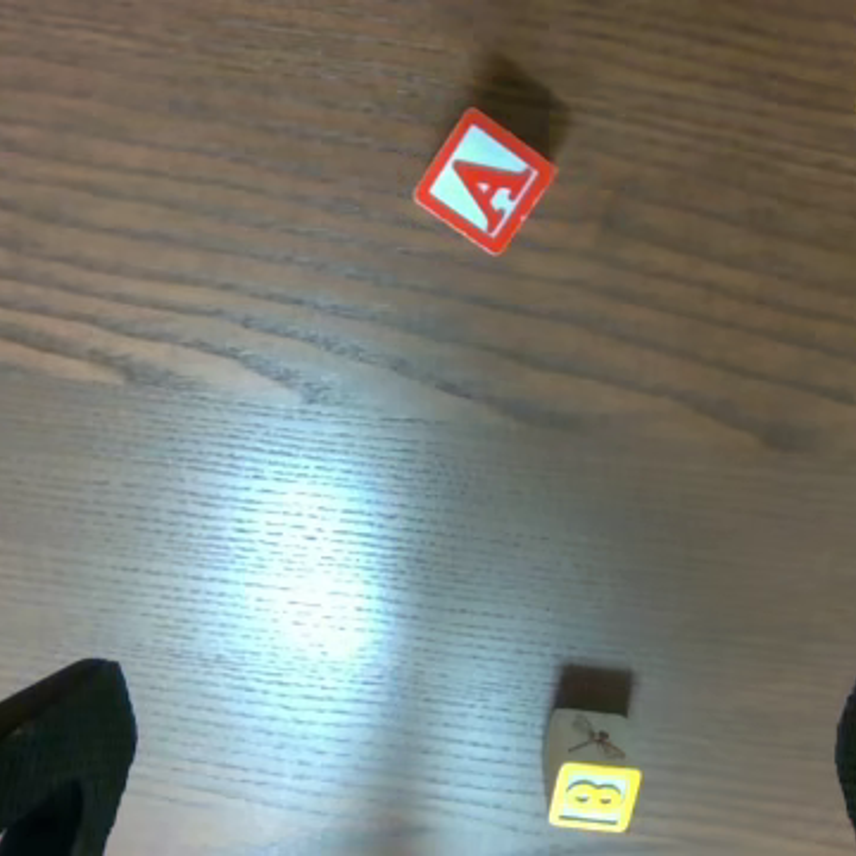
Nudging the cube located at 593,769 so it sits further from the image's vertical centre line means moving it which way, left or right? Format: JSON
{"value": "right"}
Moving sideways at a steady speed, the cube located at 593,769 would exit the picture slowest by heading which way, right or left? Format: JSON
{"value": "left"}
